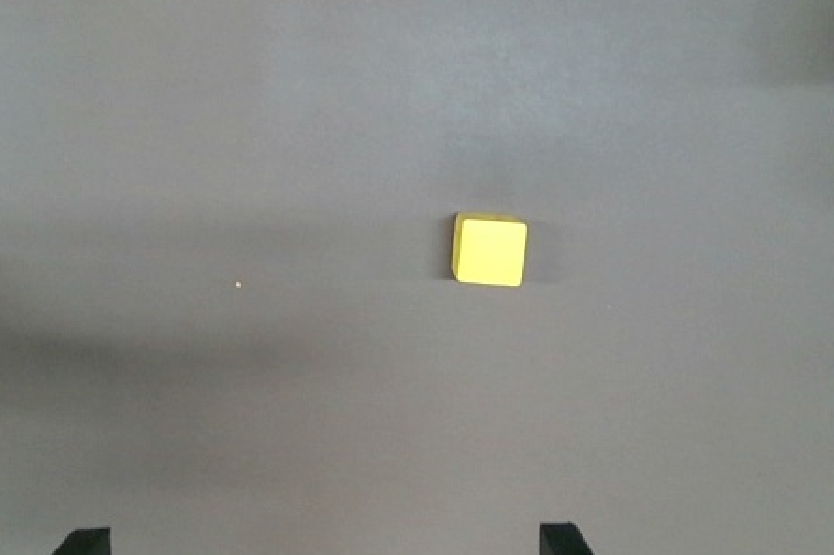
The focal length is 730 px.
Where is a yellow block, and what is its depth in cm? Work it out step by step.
Location: (488, 240)
Edges: (453, 246), (523, 252)
Size in pixels = sqrt((523 - 453)^2 + (252 - 246)^2) = 70 px
Actual size: about 5.4 cm
Depth = focal length * actual size / size in pixels = 730 * 5.4 / 70 = 56.3 cm
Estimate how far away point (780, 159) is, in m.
0.581
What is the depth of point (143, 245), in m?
0.607
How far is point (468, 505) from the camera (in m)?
0.644
